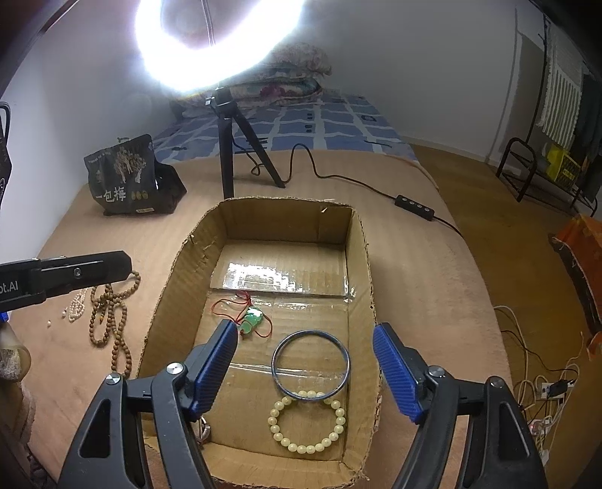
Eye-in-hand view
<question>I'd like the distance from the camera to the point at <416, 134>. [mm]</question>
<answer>1348 millimeters.</answer>
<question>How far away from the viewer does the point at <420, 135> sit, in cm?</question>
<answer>The point at <420, 135> sits about 134.3 centimeters away.</answer>
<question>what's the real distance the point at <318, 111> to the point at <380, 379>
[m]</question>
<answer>It comes to 0.951 meters.</answer>
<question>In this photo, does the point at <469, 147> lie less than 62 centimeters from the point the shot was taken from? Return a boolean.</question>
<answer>false</answer>
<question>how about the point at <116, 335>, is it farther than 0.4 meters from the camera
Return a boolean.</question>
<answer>false</answer>
